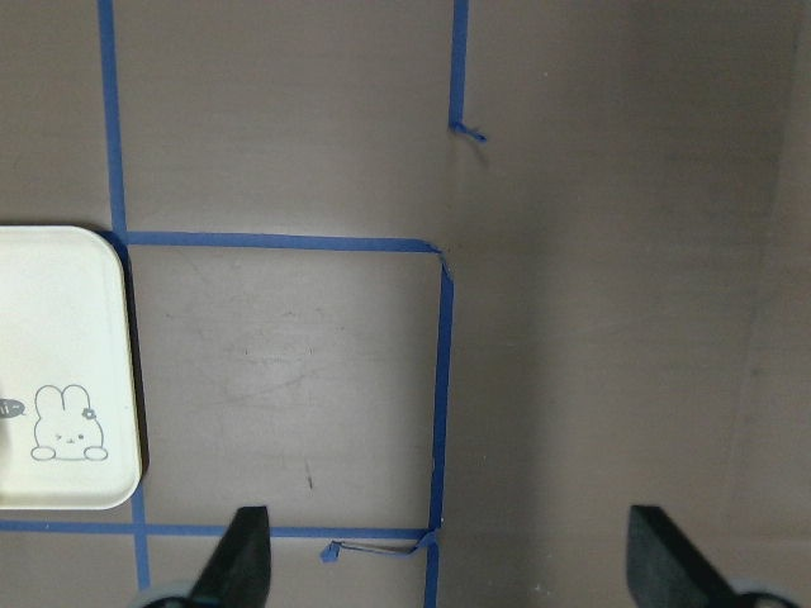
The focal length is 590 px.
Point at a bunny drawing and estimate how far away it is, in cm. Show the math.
Position in the image: (69, 433)
Edge pixels: (36, 423), (98, 423)
Apparent size = 98 − 36 = 62 px
True size ≈ 4.8 cm
Distance from the camera = focal length × true size ÷ apparent size = 590 × 4.8 ÷ 62 = 45.7 cm
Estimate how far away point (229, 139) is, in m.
0.415
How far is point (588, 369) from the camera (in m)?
0.455
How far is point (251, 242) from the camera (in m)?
0.430
